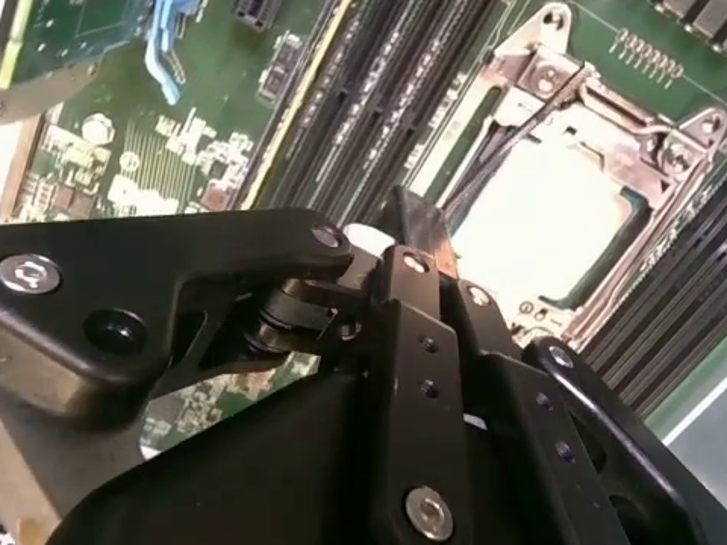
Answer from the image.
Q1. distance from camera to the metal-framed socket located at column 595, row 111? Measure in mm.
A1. 157 millimeters

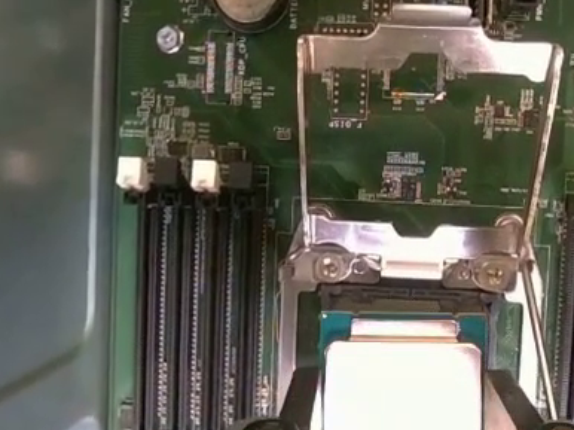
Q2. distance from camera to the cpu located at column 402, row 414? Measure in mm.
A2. 151 millimeters

